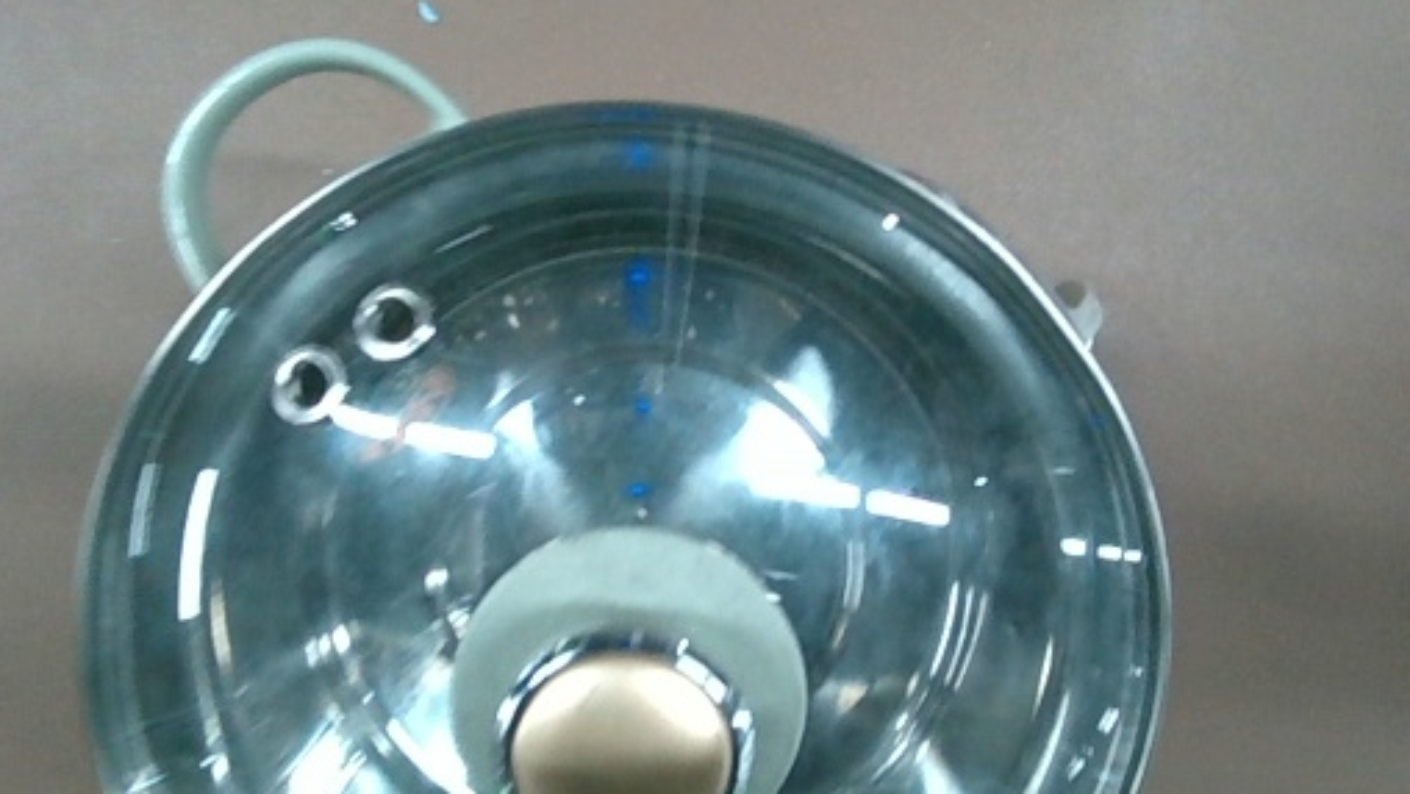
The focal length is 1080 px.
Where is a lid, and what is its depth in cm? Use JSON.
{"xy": [625, 628], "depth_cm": 18.9}
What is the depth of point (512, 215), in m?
0.239
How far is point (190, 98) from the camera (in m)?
0.345
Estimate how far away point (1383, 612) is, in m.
0.392
